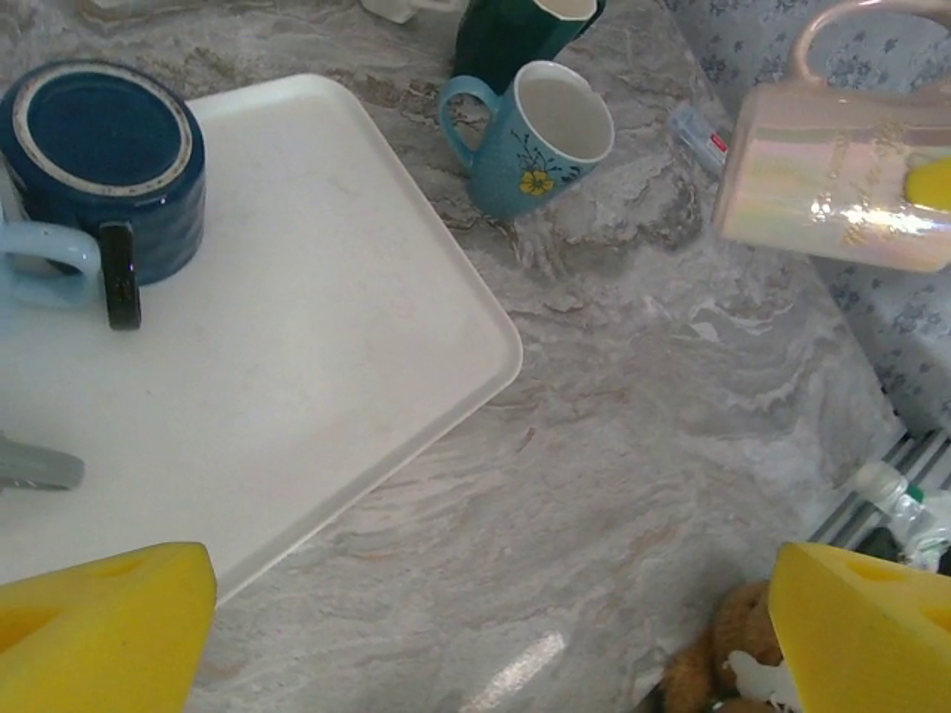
If the dark blue mug near 100,144 shifted slightly right in the frame, would the horizontal distance between the dark blue mug near 100,144 and the light blue mug near 559,100 shrink?
[a] no [b] yes
[b] yes

Assuming the dark blue mug near 100,144 and the light blue mug near 559,100 were identical in real size, which would cover more pixels, the light blue mug near 559,100 or the dark blue mug near 100,144?
[a] the dark blue mug [b] the light blue mug
[a] the dark blue mug

In the image, which direction should the light blue mug near 559,100 be nudged to increase its distance from the dark blue mug near 100,144, right or left?
[a] right [b] left
[a] right

When painting this scene from back to front, would the dark blue mug near 100,144 be painted before the light blue mug near 559,100?
[a] yes [b] no
[b] no

Which way should the camera pan to push the white tray near 329,334 out of the frame as quickly as possible: left or right?
[a] left [b] right
[b] right

